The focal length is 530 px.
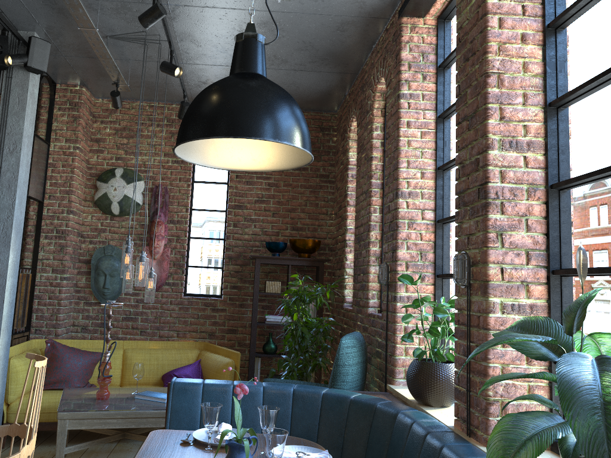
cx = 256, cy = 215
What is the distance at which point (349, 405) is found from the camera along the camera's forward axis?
9.15 ft

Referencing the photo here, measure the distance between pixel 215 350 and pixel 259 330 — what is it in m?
0.54

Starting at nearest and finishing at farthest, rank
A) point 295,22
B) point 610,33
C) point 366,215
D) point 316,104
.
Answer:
point 610,33 → point 295,22 → point 366,215 → point 316,104

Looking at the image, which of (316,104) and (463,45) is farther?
(316,104)

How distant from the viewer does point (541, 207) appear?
2115 mm

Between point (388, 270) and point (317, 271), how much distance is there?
201 centimetres

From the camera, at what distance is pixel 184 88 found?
4894 mm

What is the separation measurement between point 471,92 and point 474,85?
4cm

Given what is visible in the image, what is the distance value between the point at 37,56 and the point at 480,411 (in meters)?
3.85

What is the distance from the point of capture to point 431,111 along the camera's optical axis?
3.44 m

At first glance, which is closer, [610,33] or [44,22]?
[610,33]

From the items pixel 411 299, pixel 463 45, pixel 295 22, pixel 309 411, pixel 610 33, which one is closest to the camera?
pixel 610 33

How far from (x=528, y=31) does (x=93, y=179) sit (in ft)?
14.8

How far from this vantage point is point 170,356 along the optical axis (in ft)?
17.0

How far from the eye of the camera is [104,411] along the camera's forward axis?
3.49 m

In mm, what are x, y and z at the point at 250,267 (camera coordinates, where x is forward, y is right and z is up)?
(5581, -55, -552)

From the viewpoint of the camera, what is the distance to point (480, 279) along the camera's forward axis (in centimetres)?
213

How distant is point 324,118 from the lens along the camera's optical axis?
582cm

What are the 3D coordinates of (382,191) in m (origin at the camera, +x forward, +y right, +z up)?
(4.09, 0.99, 0.18)

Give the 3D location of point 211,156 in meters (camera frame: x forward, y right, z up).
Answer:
(2.20, -0.18, 0.25)

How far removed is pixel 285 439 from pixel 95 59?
12.9ft

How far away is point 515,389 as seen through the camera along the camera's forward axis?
2022mm

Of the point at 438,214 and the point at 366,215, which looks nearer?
the point at 438,214
